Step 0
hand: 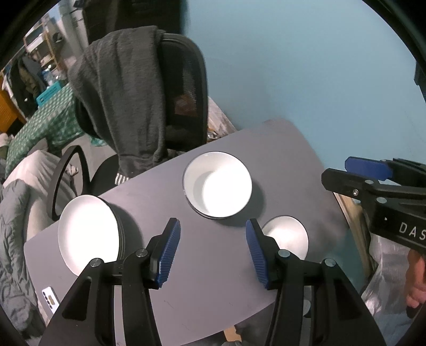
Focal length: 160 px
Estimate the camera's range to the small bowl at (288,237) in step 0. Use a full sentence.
Seen from the camera, the small bowl at (288,237) in step 0 lies at a depth of 11.0 in.
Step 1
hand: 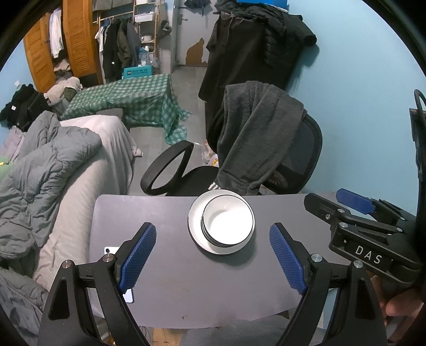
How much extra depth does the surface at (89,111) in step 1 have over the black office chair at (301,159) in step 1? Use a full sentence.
From the camera, the surface at (89,111) in step 1 is more distant than the black office chair at (301,159) in step 1 by 22.5 in.
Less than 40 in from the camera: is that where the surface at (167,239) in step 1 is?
Yep
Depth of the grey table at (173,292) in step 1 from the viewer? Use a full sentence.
Measured from the camera, the grey table at (173,292) in step 1 is 12.7 in away.
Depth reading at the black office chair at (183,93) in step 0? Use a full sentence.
The distance from the camera to the black office chair at (183,93) in step 0 comes out to 13.0 in.
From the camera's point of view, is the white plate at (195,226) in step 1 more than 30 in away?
Nope
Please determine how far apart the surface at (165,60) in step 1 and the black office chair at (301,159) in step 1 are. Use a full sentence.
Measured point to point, the surface at (165,60) in step 1 and the black office chair at (301,159) in step 1 are 87.8 in apart.
